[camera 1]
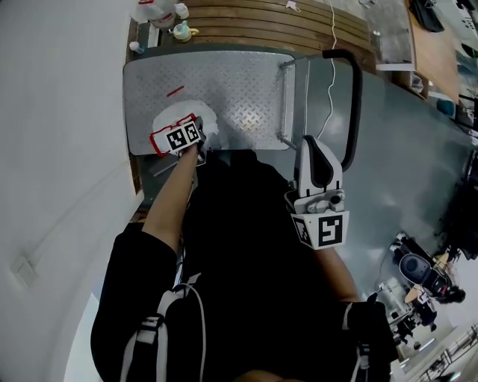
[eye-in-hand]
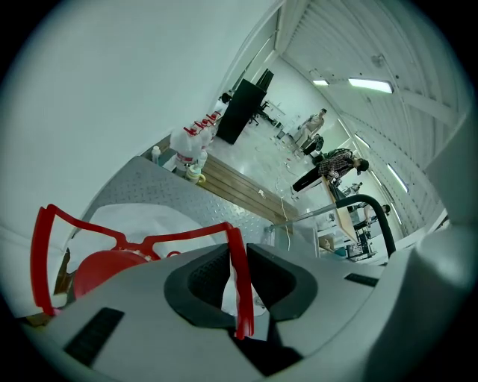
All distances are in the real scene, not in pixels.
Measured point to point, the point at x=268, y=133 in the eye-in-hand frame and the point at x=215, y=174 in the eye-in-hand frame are 3.2 metres apart.
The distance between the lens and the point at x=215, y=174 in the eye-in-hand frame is 1.3 metres.
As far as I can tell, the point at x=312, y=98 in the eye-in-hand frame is 3.3 metres from the camera.
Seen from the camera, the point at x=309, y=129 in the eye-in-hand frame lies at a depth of 3.2 metres.
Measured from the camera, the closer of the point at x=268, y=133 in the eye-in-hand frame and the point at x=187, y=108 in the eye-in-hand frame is the point at x=187, y=108 in the eye-in-hand frame.
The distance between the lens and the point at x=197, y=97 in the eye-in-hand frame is 0.9 metres.
